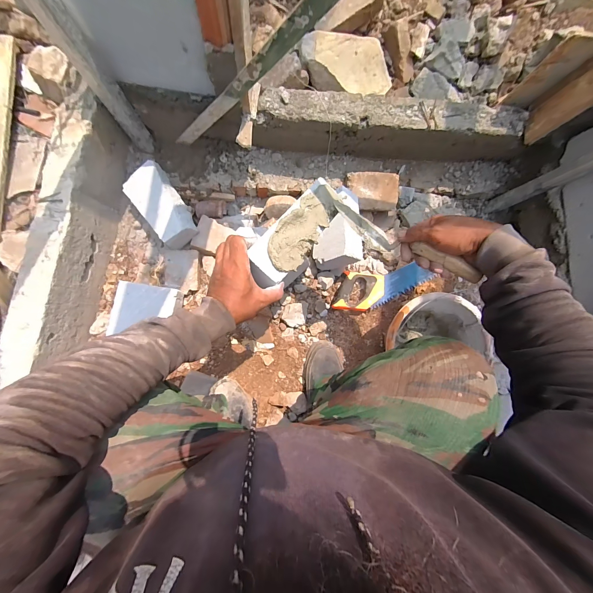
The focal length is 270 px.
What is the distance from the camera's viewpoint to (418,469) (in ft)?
0.89

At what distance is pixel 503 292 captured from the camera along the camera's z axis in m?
0.36

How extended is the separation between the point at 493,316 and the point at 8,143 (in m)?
1.39

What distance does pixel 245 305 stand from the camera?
411mm

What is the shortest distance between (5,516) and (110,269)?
67.2 cm

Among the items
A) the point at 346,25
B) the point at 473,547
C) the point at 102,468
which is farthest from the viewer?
the point at 346,25

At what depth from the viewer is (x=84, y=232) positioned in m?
0.64

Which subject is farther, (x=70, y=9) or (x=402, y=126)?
(x=402, y=126)

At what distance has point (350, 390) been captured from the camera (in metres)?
0.40

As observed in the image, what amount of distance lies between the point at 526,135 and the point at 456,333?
572 millimetres

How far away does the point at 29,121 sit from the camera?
89.4cm

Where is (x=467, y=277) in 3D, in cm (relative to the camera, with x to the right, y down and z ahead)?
(27.9, -3.0, 43.5)

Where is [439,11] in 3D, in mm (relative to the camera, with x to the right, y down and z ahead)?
(447, -889, 827)

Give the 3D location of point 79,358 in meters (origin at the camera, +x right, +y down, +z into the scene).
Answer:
(-0.239, 0.069, 0.293)

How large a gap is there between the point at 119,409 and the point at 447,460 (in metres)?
0.39

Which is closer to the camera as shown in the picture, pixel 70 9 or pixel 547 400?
pixel 547 400

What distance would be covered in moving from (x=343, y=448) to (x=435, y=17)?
4.037 ft

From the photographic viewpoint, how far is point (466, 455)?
31.2 centimetres

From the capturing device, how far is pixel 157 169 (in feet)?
2.27

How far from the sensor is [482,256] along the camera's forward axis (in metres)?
0.39

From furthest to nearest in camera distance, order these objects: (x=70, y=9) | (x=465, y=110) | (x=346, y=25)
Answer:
(x=346, y=25), (x=465, y=110), (x=70, y=9)

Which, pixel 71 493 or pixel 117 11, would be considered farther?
pixel 117 11

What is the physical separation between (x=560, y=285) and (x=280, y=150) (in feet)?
2.43
